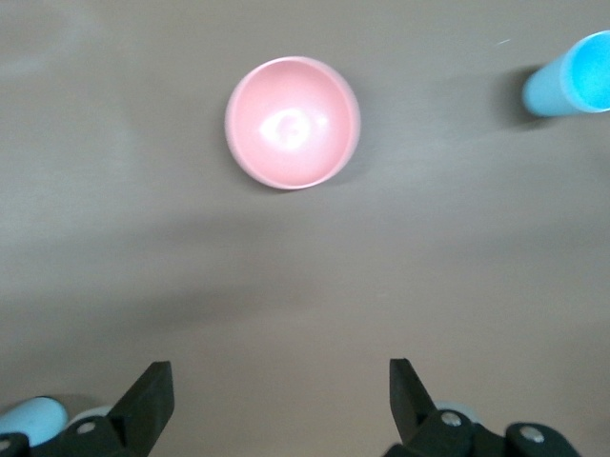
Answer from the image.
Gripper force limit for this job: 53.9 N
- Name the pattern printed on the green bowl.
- The bowl is pink and plain.
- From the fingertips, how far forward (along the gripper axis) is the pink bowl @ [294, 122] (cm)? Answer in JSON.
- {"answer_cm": 28.0}
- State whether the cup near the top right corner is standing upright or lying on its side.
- The cup is lying on its side.
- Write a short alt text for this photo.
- A pink bowl and a blue cup rest on a plain greyish surface, with black gripper fingers at the bottom edge.
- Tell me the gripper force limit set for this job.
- 53.9 N
